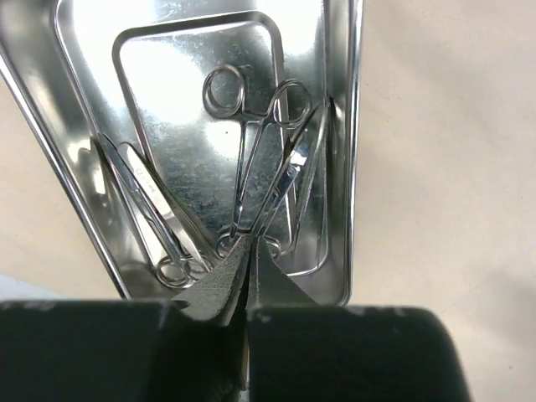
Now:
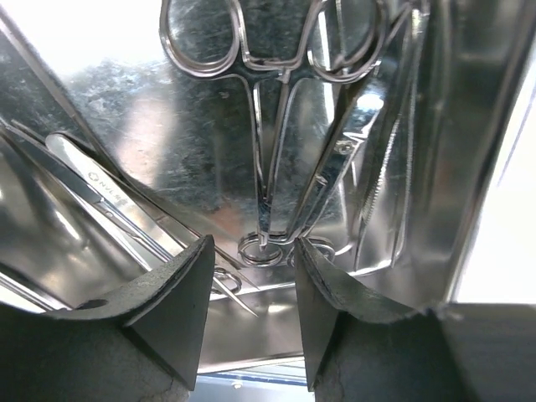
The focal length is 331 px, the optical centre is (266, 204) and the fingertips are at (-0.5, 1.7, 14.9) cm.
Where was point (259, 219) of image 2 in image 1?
[234, 216]
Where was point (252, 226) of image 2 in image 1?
[229, 221]
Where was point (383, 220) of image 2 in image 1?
[313, 227]
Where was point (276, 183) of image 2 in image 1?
[247, 190]
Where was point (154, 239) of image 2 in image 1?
[164, 223]
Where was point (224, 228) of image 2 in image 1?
[211, 220]
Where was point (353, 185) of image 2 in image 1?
[294, 199]
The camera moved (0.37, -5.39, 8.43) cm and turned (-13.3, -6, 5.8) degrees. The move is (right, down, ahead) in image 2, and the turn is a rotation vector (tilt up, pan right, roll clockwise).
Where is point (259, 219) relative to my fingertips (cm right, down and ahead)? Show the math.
Match in image 1: (234, 216)
Lens distortion: small
With the camera's turn undone = (234, 216) rotated by (13.3, 6, -5.8) degrees = (266, 140)
Parallax in y = 140 - 219 = -79 px
Pixels from centre = 140 - 204 = -64 px
Depth = (focal length · move down - pixels from centre · move ahead) / parallax = (331 · (-5.39) - (-64) · 8.43) / (-79) = (-1784.09 - (-539.52)) / (-79) = -1244.57 / (-79) = 15.8 cm
Right of the camera = (x - centre x) · depth / focal length = (259 - 266) · 15.8 / 331 = -0.3 cm
Down from the camera = (y - centre y) · depth / focal length = (219 - 204) · 15.8 / 331 = 0.7 cm
From the fingertips = (right, down, depth) - fingertips = (-0.3, 0.7, 15.8) - (-0.5, 1.7, 14.9) = (0.2, -1.0, 0.9) cm
Between the fingers? maybe
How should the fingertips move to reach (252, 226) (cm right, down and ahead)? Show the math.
Match in image 1: (229, 221)
Lens distortion: small
With the camera's turn undone = (229, 221) rotated by (13.3, 6, -5.8) degrees = (262, 146)
Parallax in y = 146 - 226 = -80 px
Pixels from centre = 146 - 204 = -58 px
Depth = (focal length · move down - pixels from centre · move ahead) / parallax = (331 · (-5.39) - (-58) · 8.43) / (-80) = (-1784.09 - (-488.94)) / (-80) = -1295.15 / (-80) = 16.2 cm
Right of the camera = (x - centre x) · depth / focal length = (252 - 266) · 16.2 / 331 = -0.7 cm
Down from the camera = (y - centre y) · depth / focal length = (226 - 204) · 16.2 / 331 = 1.1 cm
From the fingertips = (right, down, depth) - fingertips = (-0.7, 1.1, 16.2) - (-0.5, 1.7, 14.9) = (-0.2, -0.6, 1.3) cm
Between the fingers? maybe
